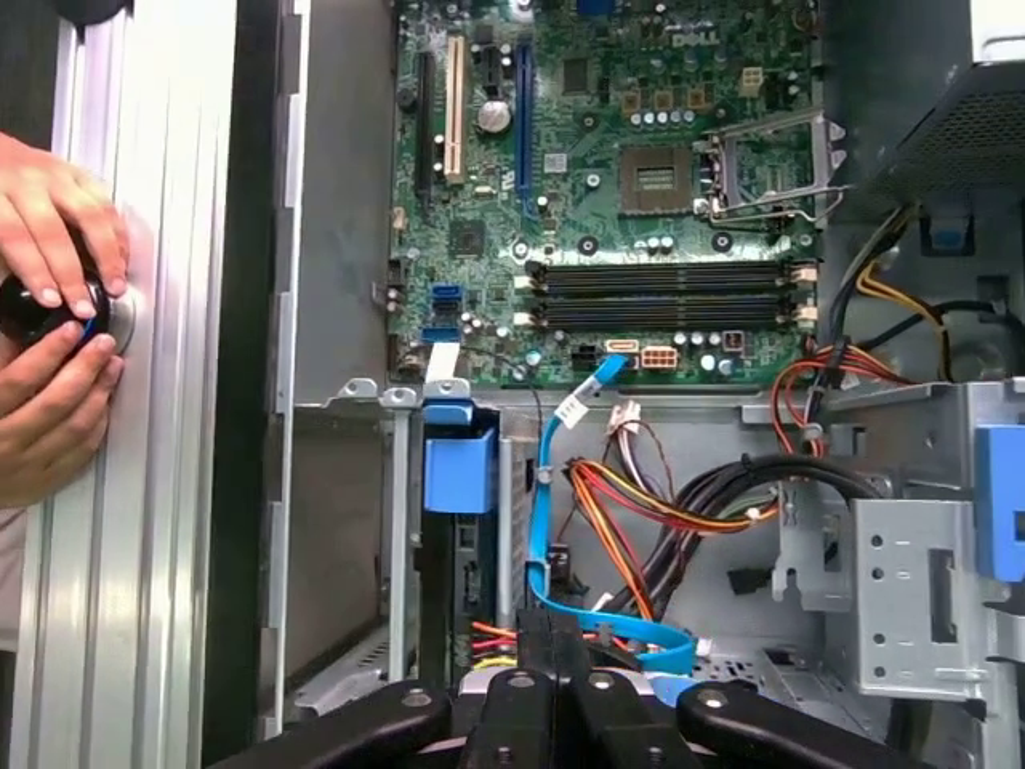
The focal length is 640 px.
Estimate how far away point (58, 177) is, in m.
0.395
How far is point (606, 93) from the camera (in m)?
0.368
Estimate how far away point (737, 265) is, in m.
0.348
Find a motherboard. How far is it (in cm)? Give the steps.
Pixel: (606, 193)
Edges: (393, 193), (817, 193)
Apparent size = 817 - 393 = 424 px
True size ~ 24.1 cm
Distance = focal length * true size / apparent size = 640 * 24.1 / 424 = 36.4 cm
